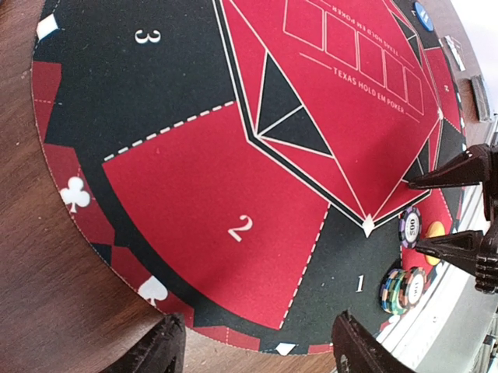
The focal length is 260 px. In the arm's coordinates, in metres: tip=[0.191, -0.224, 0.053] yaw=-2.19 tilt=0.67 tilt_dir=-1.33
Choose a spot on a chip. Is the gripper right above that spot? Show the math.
Chip: pixel (410, 221)
Spot straight below the gripper: (221, 295)
Offset right in the image ≈ 0.176 m
Offset up in the image ≈ 0.034 m
Image right, in the arm's axes = (cos(yaw), sin(yaw)) = (cos(-2.19), sin(-2.19)) = (-0.580, -0.814)
Image up, in the arm's axes = (-sin(yaw), cos(yaw)) = (0.814, -0.580)
Move = offset right * image right + offset up * image up = 0.176 * (-0.580, -0.814) + 0.034 * (0.814, -0.580) = (-0.074, -0.163) m
New position = tip + move = (0.191, -0.224) + (-0.074, -0.163) = (0.117, -0.387) m
Length of the move = sqrt((-0.074)^2 + (-0.163)^2) = 0.179 m
Lined up (within 0.02 m)? 0.179 >= 0.02, so no
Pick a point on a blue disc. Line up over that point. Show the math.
Blue disc: pixel (422, 15)
Spot straight below the gripper: (221, 295)
Offset right in the image ≈ 0.282 m
Offset up in the image ≈ 0.316 m
Image right, in the arm's axes = (cos(yaw), sin(yaw)) = (cos(-2.19), sin(-2.19)) = (-0.580, -0.814)
Image up, in the arm's axes = (-sin(yaw), cos(yaw)) = (0.814, -0.580)
Move = offset right * image right + offset up * image up = 0.282 * (-0.580, -0.814) + 0.316 * (0.814, -0.580) = (0.094, -0.413) m
New position = tip + move = (0.191, -0.224) + (0.094, -0.413) = (0.285, -0.637) m
Length of the move = sqrt(0.094^2 + (-0.413)^2) = 0.424 m
Already lined up (within 0.02 m)? 0.424 >= 0.02, so no
